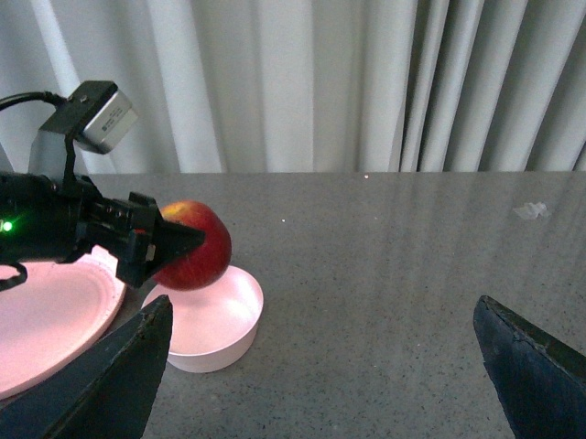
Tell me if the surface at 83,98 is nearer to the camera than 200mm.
No
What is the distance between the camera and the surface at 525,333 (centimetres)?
Its depth is about 8.2cm.
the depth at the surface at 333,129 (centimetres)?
Roughly 68.0cm from the viewpoint.
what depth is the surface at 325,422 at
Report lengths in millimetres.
The camera is 307mm from the surface at 325,422.
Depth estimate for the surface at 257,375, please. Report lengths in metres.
That's 0.346m.
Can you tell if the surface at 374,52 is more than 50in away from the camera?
No
